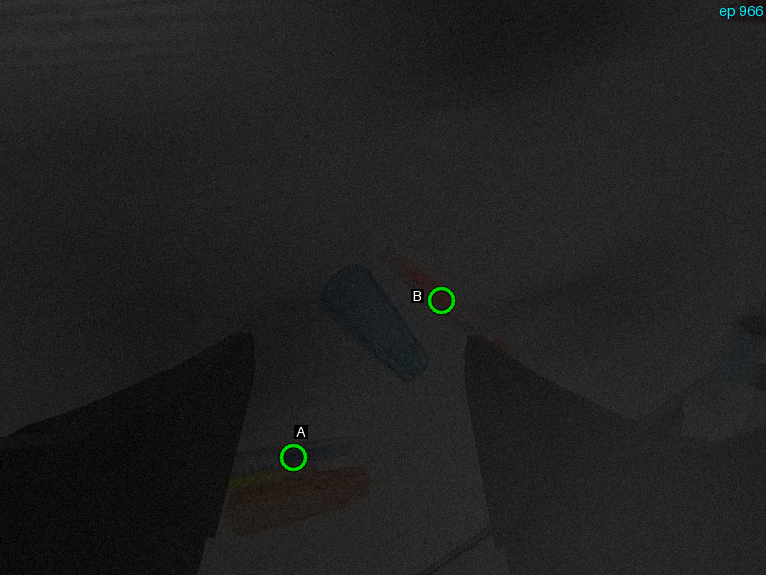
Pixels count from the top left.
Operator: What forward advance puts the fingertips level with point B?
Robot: 8 cm forward.
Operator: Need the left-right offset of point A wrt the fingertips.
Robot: Approximately 4 cm left.
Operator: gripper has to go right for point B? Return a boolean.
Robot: true
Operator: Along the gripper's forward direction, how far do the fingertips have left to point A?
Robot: Looks like 1 cm.
